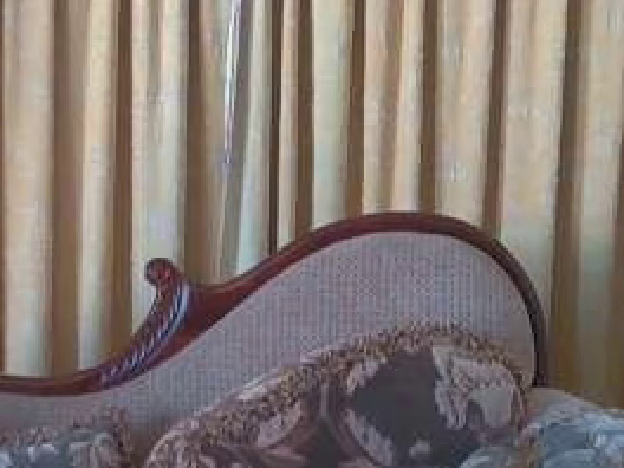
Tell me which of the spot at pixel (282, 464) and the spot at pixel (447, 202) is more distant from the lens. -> The spot at pixel (447, 202).
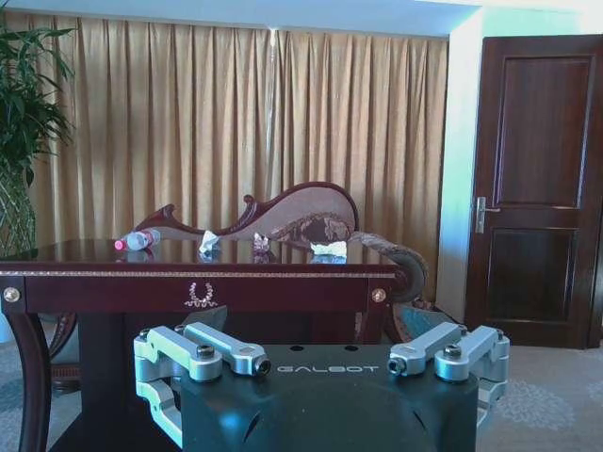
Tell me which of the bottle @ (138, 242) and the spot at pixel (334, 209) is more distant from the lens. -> The spot at pixel (334, 209).
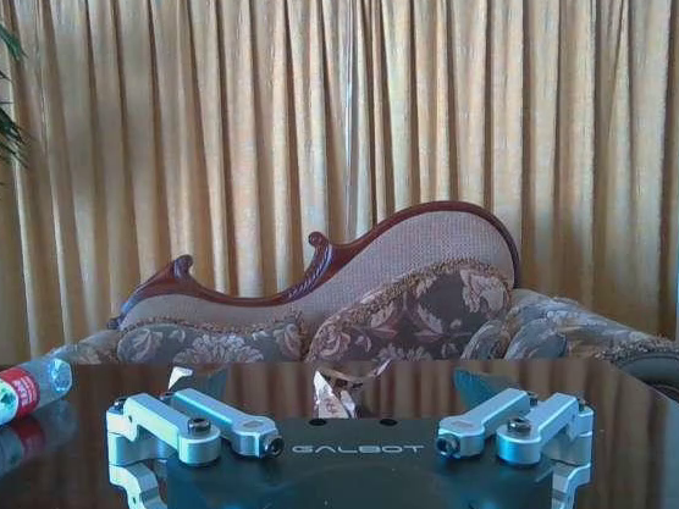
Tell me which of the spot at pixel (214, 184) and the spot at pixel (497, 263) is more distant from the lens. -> The spot at pixel (214, 184).
